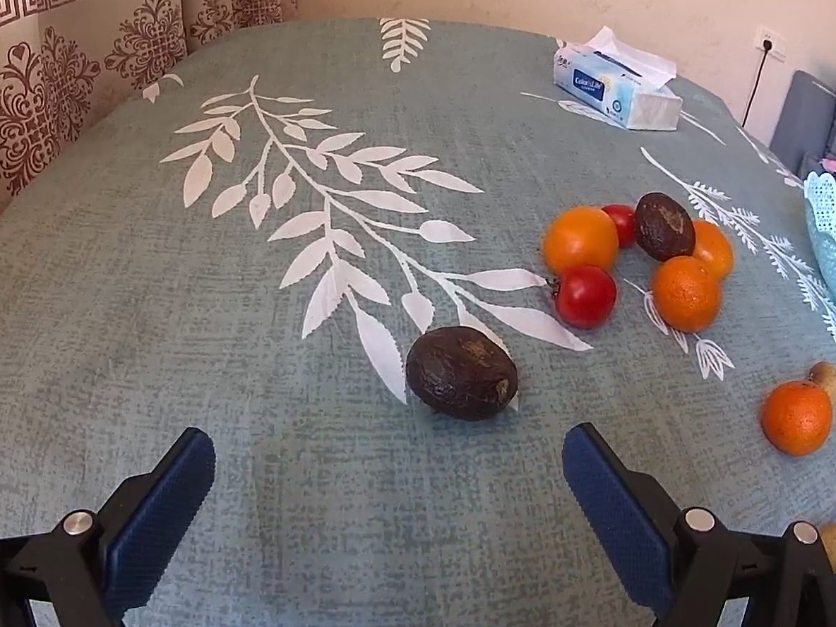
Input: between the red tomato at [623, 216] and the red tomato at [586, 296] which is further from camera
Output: the red tomato at [623, 216]
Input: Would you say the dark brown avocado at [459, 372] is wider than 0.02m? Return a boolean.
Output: true
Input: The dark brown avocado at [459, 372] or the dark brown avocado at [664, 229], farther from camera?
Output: the dark brown avocado at [664, 229]
